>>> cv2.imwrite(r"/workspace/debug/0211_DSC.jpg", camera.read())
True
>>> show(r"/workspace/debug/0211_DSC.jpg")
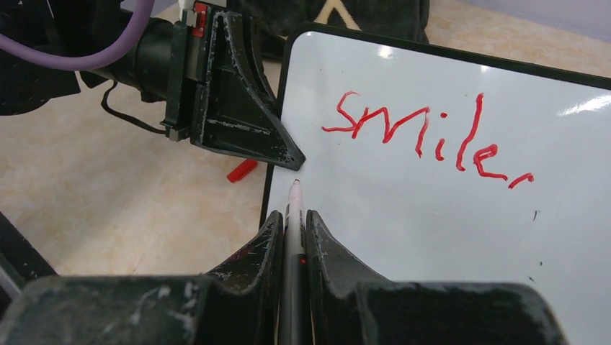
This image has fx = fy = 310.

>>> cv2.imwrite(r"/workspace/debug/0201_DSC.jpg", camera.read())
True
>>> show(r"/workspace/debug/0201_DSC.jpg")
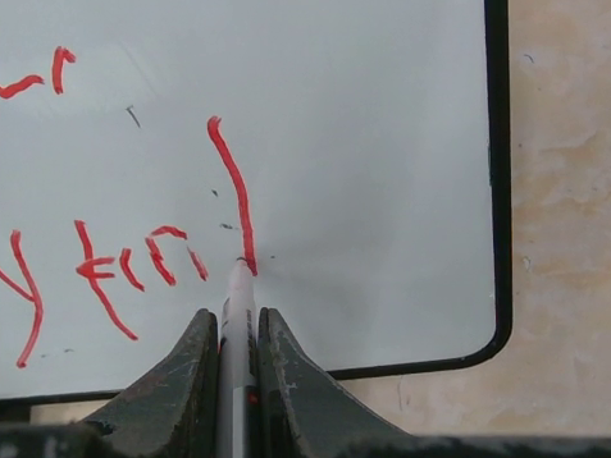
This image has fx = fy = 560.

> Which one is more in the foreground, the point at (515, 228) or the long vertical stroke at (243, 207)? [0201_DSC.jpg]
The long vertical stroke at (243, 207)
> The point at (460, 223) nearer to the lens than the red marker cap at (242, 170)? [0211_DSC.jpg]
Yes
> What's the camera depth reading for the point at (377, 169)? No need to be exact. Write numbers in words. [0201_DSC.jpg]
Eighteen centimetres
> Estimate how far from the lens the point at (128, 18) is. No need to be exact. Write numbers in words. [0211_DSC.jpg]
Twenty-two centimetres
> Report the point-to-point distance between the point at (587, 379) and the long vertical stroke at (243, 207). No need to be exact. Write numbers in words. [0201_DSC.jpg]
Sixteen centimetres
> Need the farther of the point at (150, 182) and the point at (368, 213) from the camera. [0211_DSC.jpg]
The point at (150, 182)
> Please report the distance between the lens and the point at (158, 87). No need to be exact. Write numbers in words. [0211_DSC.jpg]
Twenty-three centimetres
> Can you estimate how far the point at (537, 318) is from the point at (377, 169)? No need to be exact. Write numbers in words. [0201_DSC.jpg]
Twelve centimetres
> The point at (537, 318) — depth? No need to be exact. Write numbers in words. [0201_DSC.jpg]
Twenty-five centimetres
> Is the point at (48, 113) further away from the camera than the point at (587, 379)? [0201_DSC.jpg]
No
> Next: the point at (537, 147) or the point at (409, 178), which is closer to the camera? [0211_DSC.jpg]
The point at (537, 147)
